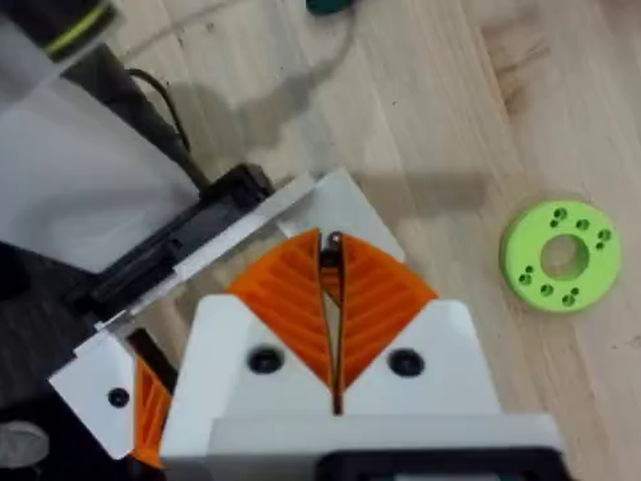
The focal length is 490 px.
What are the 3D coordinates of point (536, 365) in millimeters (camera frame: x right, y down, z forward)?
(181, 105, 411)

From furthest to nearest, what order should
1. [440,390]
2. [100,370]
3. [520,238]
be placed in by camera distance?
[520,238] > [100,370] > [440,390]

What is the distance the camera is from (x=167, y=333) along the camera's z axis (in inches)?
16.60

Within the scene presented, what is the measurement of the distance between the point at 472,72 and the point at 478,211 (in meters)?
0.111

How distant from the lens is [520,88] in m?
0.385

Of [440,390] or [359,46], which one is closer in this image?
[440,390]

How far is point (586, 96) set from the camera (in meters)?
0.384

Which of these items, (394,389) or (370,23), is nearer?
(394,389)

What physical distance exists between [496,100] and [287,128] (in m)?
0.168

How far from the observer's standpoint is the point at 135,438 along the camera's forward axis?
0.784 ft

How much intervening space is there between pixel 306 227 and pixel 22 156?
11.4cm

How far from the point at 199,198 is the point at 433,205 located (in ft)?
0.773

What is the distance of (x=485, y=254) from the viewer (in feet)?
1.317

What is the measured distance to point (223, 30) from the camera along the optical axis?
0.387m

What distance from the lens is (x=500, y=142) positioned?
1.281 ft

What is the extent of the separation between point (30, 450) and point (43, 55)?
1674 mm

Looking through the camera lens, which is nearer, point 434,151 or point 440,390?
point 440,390

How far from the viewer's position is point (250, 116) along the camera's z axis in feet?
1.294

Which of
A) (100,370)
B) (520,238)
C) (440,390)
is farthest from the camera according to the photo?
(520,238)

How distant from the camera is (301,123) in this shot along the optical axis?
1.292ft

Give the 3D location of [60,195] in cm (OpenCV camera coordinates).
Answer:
(-8.8, -1.5, 16.5)

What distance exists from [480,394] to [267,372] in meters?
0.049

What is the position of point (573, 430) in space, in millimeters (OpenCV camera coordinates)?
(215, 162, 417)
